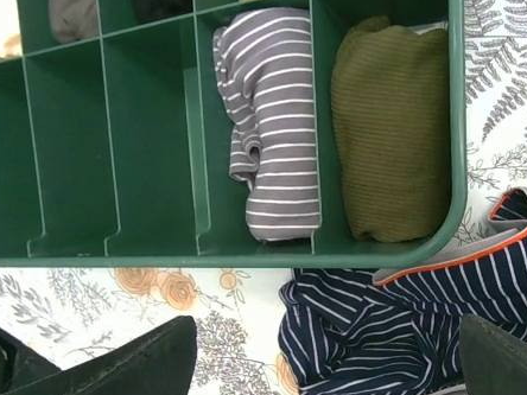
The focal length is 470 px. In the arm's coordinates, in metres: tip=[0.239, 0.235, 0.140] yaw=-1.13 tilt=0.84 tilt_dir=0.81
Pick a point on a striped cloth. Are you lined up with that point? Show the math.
Striped cloth: pixel (264, 53)
Going straight down, the gripper lands at: (395, 288)
Gap right in the picture ≈ -0.053 m
Gap up in the picture ≈ 0.107 m
Picture right, in the arm's axes = (cos(yaw), sin(yaw)) = (cos(-1.13), sin(-1.13)) = (0.427, -0.904)
Picture up, in the arm's axes = (-sin(yaw), cos(yaw)) = (0.904, 0.427)
Move = gap right · picture right + gap up · picture up = -0.053 · (0.427, -0.904) + 0.107 · (0.904, 0.427) = (0.074, 0.094) m
Goal = tip + move = (0.239, 0.235) + (0.074, 0.094) = (0.313, 0.329) m
Length of the move = √(0.074² + 0.094²) = 0.120 m
Lined up (within 0.02 m)? 0.120 ≥ 0.02, so no
